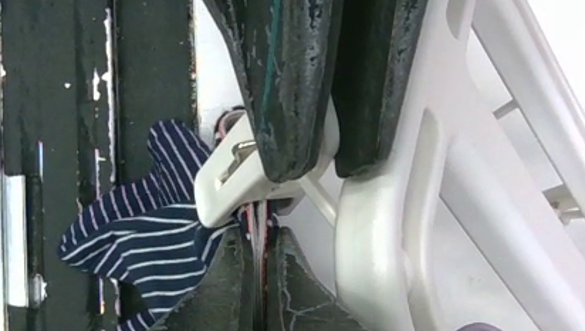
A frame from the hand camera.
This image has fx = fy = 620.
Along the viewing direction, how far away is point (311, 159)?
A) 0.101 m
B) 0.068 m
A)
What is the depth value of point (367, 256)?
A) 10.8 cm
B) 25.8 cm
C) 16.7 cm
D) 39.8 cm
A)
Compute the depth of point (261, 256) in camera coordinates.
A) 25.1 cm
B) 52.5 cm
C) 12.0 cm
C)
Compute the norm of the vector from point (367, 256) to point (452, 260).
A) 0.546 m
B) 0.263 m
B)
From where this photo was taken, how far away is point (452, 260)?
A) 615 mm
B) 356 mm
B)
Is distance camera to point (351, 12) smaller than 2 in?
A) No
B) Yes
A)
